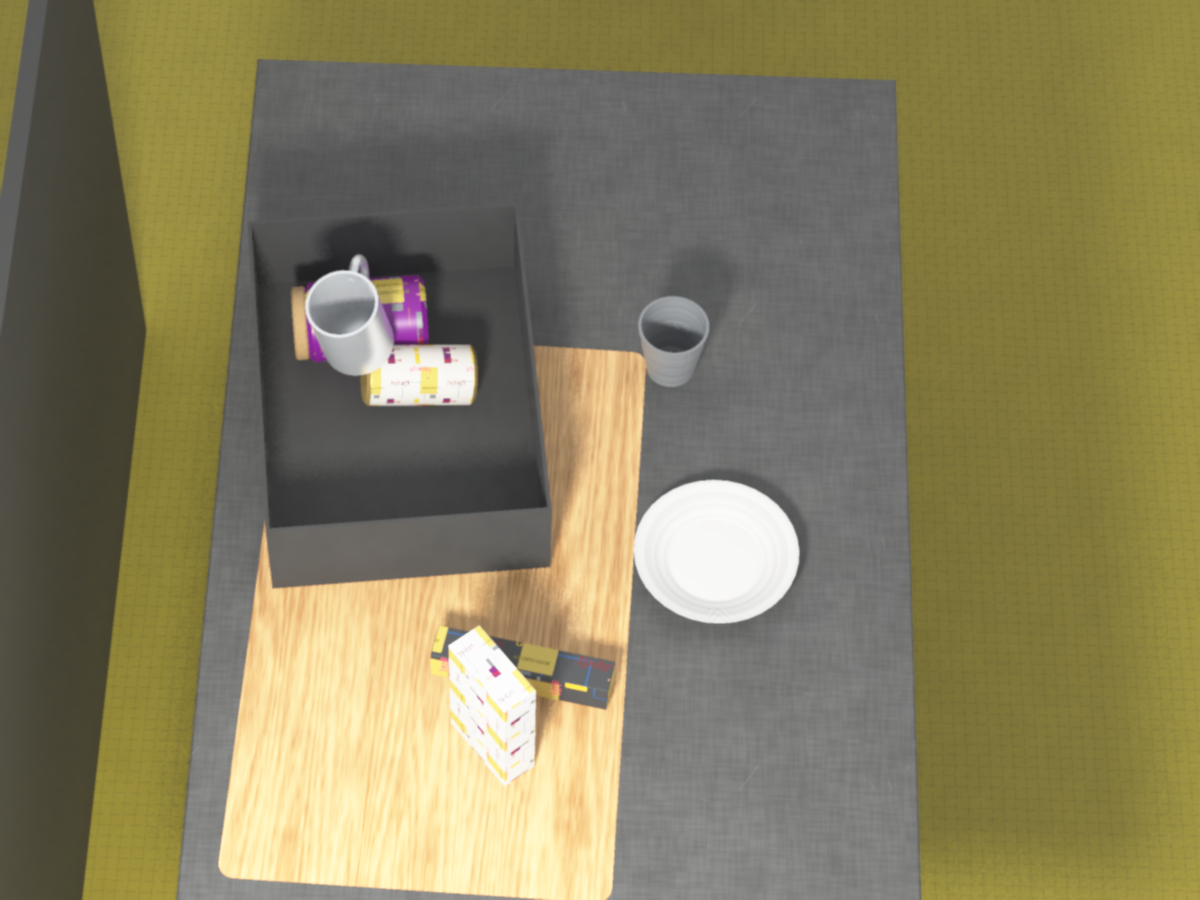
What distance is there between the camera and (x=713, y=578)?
360.3cm

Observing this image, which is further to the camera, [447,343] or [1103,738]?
[1103,738]

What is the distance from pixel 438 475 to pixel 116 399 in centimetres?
70.1

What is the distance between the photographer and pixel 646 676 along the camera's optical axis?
3542 mm

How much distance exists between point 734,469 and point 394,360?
39.2 centimetres

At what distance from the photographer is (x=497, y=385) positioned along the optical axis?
372.7 centimetres

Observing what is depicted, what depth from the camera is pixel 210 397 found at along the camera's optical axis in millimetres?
4431

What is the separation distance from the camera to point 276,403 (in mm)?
3707

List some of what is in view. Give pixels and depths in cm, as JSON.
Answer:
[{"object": "can", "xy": [423, 377], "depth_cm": 365.2}, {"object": "mug", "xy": [350, 320], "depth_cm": 366.2}]

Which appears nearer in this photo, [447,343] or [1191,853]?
[447,343]

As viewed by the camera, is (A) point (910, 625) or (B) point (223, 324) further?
(B) point (223, 324)

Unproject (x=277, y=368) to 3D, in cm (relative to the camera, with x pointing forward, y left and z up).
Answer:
(373.2, 36.0, 9.1)

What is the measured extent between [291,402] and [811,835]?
765 mm

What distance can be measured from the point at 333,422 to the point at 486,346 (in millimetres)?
197

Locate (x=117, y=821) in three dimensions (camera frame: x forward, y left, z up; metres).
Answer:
(4.102, 0.592, -0.456)

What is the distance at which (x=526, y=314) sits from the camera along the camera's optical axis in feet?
11.934

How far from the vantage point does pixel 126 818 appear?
410.4cm

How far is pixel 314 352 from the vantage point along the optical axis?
368.5 centimetres
